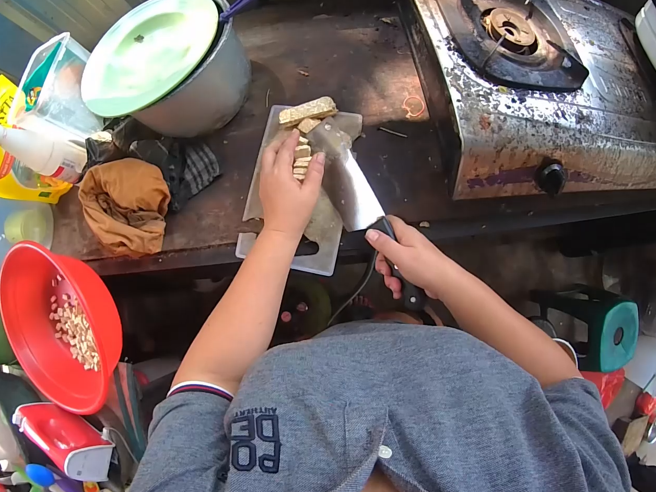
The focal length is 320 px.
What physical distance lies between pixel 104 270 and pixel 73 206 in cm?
16.9

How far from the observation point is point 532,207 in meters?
0.41

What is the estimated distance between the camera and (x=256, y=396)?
0.23m

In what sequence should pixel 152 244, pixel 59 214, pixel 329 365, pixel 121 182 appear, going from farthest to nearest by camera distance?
pixel 59 214
pixel 152 244
pixel 121 182
pixel 329 365

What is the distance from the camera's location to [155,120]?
1.329ft

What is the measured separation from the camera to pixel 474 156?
32.7 centimetres

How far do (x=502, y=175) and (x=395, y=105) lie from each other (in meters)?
0.20

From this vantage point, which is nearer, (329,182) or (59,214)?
(329,182)

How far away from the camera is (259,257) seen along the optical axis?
36.5 cm

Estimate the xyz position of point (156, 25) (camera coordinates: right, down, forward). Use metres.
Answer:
(-0.255, -0.341, 0.353)

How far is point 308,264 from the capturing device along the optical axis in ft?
1.44

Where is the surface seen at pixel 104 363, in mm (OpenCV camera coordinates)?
(-331, 180, 372)

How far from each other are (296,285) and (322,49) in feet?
2.38

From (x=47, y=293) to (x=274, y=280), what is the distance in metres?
0.56

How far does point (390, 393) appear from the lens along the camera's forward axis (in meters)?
0.23

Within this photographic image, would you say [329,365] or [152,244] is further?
[152,244]

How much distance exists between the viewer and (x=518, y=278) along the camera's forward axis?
125.4 cm

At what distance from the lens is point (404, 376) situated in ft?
0.78

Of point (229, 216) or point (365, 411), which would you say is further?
point (229, 216)

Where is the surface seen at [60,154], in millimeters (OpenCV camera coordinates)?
(-446, -156, 383)

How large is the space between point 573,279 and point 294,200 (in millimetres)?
1588

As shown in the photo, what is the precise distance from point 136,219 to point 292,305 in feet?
2.20

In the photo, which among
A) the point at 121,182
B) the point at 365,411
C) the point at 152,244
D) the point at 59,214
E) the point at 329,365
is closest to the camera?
the point at 365,411
